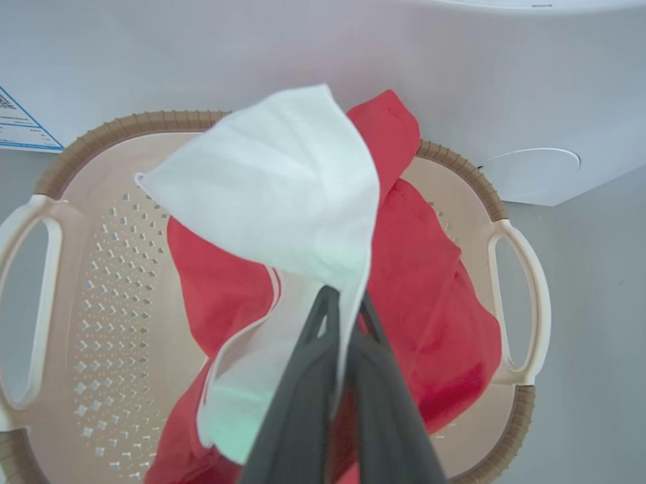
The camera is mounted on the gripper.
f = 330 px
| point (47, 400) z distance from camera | 0.174 m. |
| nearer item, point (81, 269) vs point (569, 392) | Point (81, 269). |
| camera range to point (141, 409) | 0.234 m. |
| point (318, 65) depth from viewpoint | 0.186 m. |
